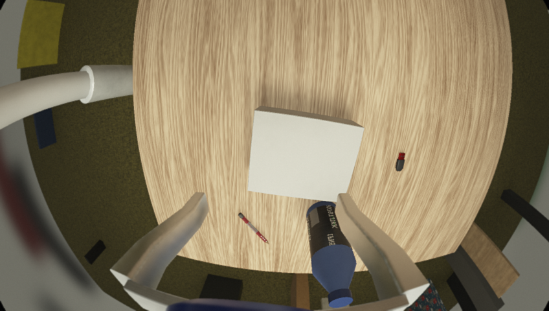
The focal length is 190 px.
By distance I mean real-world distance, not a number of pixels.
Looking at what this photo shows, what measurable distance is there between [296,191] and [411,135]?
9.09 inches

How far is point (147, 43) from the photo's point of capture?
256 millimetres

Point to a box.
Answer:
[302,153]

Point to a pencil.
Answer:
(252,227)

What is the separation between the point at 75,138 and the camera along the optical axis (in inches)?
45.55

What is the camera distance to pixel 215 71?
27.3 cm

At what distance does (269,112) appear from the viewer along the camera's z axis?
0.773 feet

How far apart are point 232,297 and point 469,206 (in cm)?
173.3

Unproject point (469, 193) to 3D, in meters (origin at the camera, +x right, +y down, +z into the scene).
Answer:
(0.516, 0.100, 0.316)

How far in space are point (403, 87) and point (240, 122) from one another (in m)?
0.278

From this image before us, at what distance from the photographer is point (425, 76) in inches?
9.65

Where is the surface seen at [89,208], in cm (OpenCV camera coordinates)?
(-219.5, 63.2, 146.8)

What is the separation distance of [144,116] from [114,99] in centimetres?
118.8

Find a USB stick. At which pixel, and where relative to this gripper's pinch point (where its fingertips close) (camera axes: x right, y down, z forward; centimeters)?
(400, 162), offset (22.9, -2.2, 16.3)

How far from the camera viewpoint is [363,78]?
26.1 cm

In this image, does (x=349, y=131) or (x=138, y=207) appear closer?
(x=349, y=131)

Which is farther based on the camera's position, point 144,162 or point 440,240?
point 440,240

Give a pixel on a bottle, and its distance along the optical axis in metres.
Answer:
(330, 253), 0.222 metres

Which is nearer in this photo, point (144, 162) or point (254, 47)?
point (254, 47)

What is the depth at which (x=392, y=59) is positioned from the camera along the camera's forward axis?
245 mm

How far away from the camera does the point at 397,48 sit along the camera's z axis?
0.776ft
